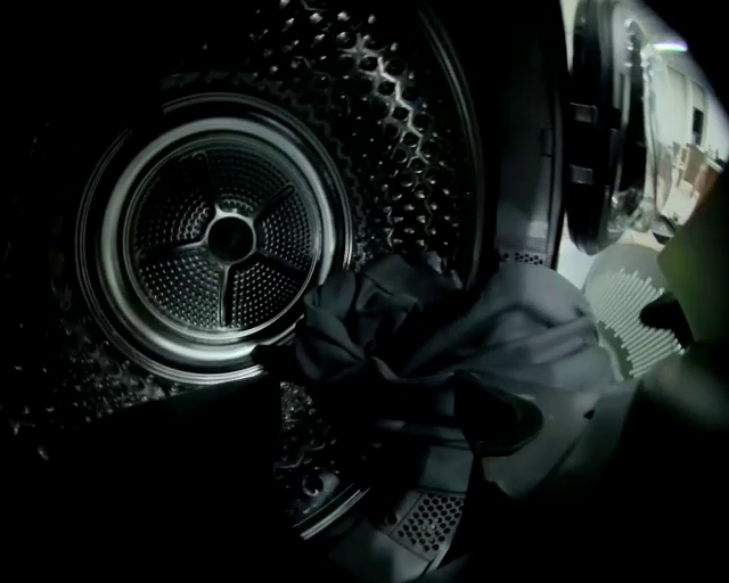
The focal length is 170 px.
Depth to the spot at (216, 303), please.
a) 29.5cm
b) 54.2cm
a
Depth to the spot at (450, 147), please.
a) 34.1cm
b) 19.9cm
b
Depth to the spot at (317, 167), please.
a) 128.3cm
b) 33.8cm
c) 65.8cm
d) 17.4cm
b
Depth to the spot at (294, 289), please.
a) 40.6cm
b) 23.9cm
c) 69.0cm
a
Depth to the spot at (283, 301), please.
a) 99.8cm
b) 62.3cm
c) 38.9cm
c
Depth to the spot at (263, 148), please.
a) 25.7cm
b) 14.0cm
a
